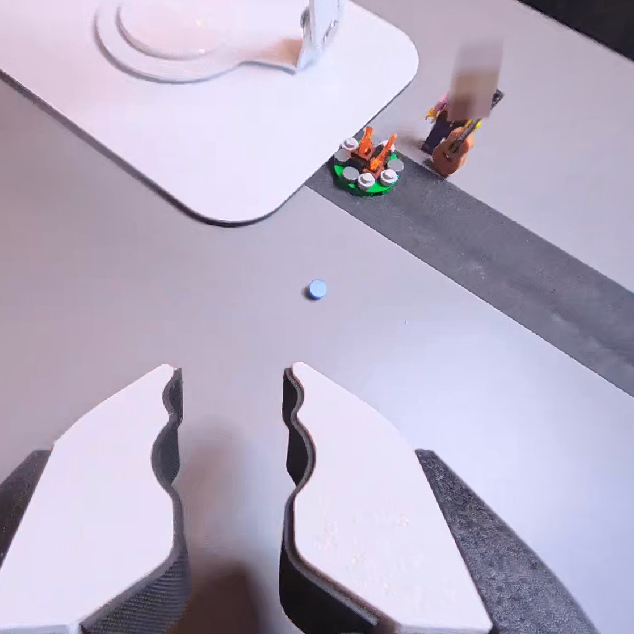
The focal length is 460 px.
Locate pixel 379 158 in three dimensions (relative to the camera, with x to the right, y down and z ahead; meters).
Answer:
(0.024, -0.069, 0.238)

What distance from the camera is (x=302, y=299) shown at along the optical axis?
20.5 centimetres

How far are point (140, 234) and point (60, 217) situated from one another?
3.8 cm

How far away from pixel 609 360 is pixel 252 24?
0.241 meters

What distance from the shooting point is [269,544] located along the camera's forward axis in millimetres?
151

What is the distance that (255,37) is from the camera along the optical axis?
0.269 metres

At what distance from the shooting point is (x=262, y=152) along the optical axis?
237 mm

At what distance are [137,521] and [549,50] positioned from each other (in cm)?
34.2

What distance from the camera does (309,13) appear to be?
23.7 cm

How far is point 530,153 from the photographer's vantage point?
274 mm

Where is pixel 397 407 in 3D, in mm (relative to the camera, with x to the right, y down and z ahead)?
(30, 39, 189)

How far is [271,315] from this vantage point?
19.8cm

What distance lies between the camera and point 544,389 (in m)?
0.207

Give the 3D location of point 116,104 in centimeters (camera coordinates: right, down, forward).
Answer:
(-10.3, -10.3, 23.5)

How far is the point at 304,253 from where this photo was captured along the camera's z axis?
21.8cm
